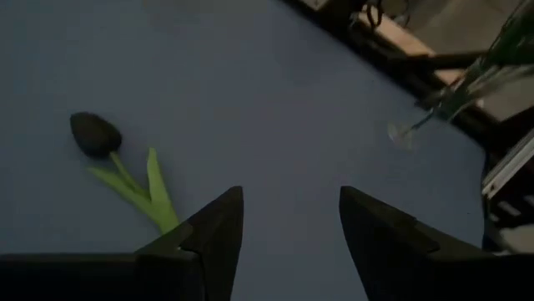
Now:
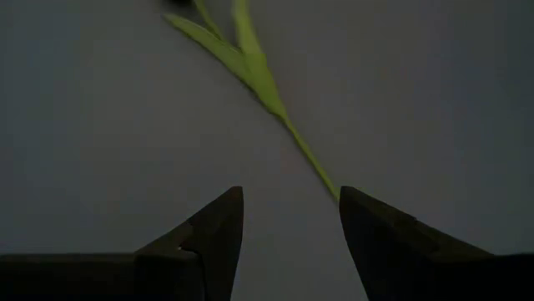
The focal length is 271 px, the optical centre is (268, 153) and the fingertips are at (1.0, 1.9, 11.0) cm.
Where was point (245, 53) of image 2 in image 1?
[154, 202]
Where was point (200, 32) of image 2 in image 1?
[119, 183]
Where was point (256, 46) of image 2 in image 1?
[164, 195]
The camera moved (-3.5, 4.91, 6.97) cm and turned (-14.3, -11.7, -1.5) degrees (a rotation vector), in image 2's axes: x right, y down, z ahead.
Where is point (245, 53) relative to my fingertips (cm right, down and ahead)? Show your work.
In image 1: (154, 202)
Lens distortion: small
With the camera's turn undone = (154, 202) rotated by (14.3, 11.7, 1.5) degrees = (216, 131)
Shift in y = 131 - 53 = 78 px
Pixels from centre = 131 - 153 = -22 px
Depth = (focal length · move down - pixels from centre · move ahead) / shift = (271 · 4.91 - (-22) · 6.97) / 78 = (1330.61 - (-153.34)) / 78 = 1483.95 / 78 = 19.0 cm
Right of the camera = (x - centre x) · depth / focal length = (245 - 268) · 19.0 / 271 = -1.6 cm
Down from the camera = (y - centre y) · depth / focal length = (53 - 153) · 19.0 / 271 = -7.0 cm
From the fingertips = (right, down, depth) - fingertips = (-1.6, -7.0, 19.0) - (1.0, 1.9, 11.0) = (-2.6, -8.9, 8.0) cm
Would closing now pinch that exact spot? no
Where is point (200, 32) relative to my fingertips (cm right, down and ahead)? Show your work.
In image 1: (119, 183)
Lens distortion: small
With the camera's turn undone = (119, 183) rotated by (14.3, 11.7, 1.5) degrees = (184, 112)
Shift in y = 112 - 32 = 80 px
Pixels from centre = 112 - 153 = -41 px
Depth = (focal length · move down - pixels from centre · move ahead) / shift = (271 · 4.91 - (-41) · 6.97) / 80 = (1330.61 - (-285.77)) / 80 = 1616.38 / 80 = 20.2 cm
Right of the camera = (x - centre x) · depth / focal length = (200 - 268) · 20.2 / 271 = -5.1 cm
Down from the camera = (y - centre y) · depth / focal length = (32 - 153) · 20.2 / 271 = -9.0 cm
From the fingertips = (right, down, depth) - fingertips = (-5.1, -9.0, 20.2) - (1.0, 1.9, 11.0) = (-6.1, -10.9, 9.2) cm
Would closing now pinch that exact spot? no
